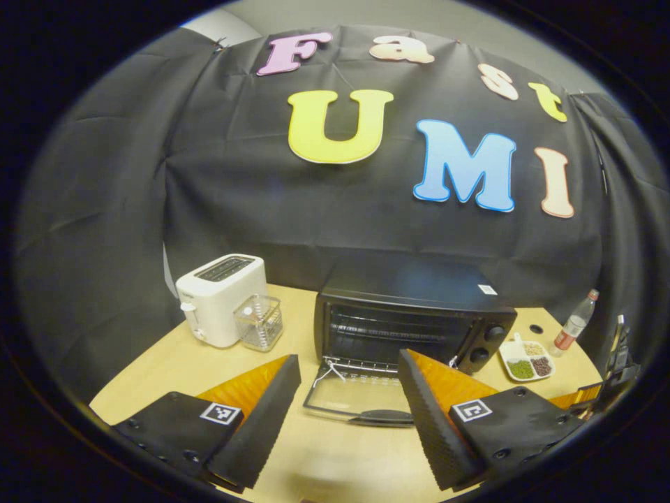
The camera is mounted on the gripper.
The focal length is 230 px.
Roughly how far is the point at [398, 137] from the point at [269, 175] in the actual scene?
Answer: Approximately 0.412 m.
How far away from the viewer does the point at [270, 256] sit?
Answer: Approximately 0.726 m.
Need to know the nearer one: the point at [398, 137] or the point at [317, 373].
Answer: The point at [317, 373].
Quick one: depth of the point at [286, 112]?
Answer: Approximately 0.572 m.
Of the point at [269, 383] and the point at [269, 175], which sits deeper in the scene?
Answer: The point at [269, 175].
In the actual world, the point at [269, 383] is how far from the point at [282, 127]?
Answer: Approximately 0.728 m.
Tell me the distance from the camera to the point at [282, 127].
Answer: Approximately 0.587 m.
